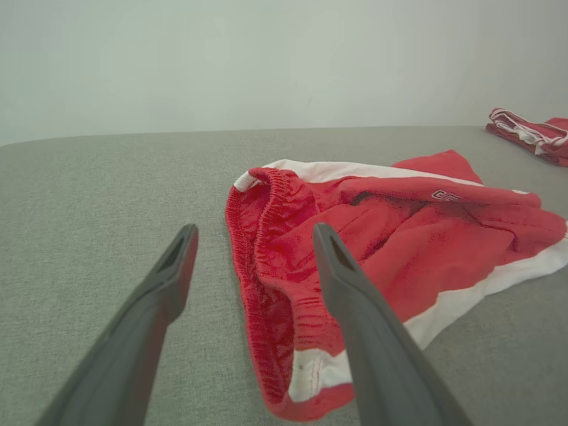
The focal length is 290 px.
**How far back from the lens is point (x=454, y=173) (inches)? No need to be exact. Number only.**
12

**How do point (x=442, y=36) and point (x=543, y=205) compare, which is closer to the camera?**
point (x=543, y=205)

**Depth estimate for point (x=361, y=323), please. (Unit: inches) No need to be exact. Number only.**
3

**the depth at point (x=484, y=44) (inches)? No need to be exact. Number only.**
27

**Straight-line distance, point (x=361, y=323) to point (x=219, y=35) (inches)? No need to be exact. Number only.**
24

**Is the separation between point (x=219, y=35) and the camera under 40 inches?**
yep

